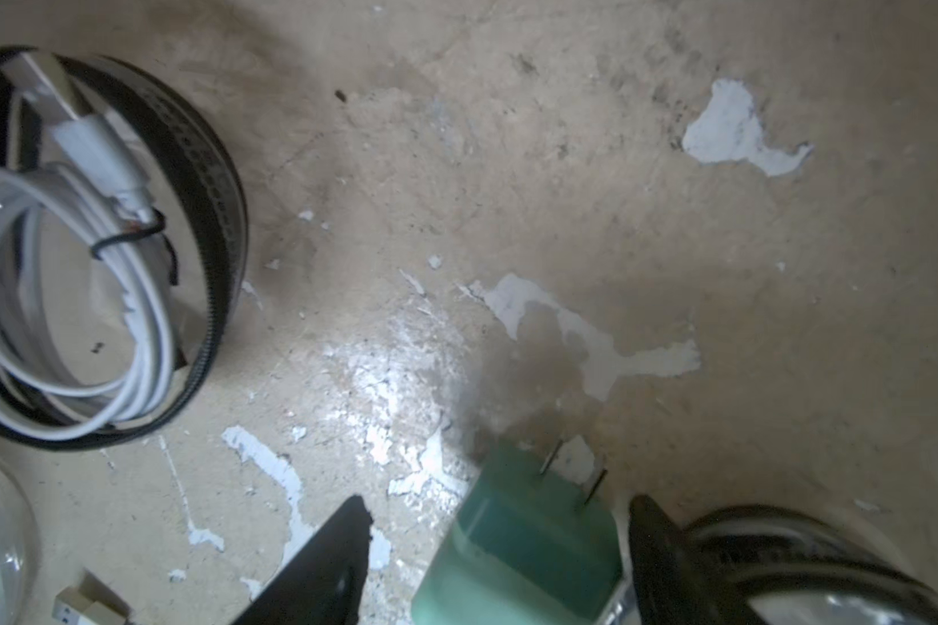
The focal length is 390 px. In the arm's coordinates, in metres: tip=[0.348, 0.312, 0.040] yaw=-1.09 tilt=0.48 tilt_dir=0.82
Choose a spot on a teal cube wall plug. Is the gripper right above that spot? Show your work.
Teal cube wall plug: at (519, 559)
Spot straight below the gripper: (498, 519)
Offset right in the image ≈ 0.005 m
Offset up in the image ≈ -0.008 m
Image right, in the arm's axes = (cos(yaw), sin(yaw)) = (cos(-1.09), sin(-1.09)) = (0.462, -0.887)
Image up, in the arm's axes = (-sin(yaw), cos(yaw)) = (0.887, 0.462)
Move = offset right · image right + offset up · image up = 0.005 · (0.462, -0.887) + (-0.008) · (0.887, 0.462) = (-0.005, -0.008) m
Target = tip + move = (0.348, 0.312) + (-0.005, -0.008) = (0.343, 0.304) m
Distance to move = √((-0.005)² + (-0.008)²) = 0.009 m
Lined up (within 0.02 m)? 0.009 < 0.02, so yes
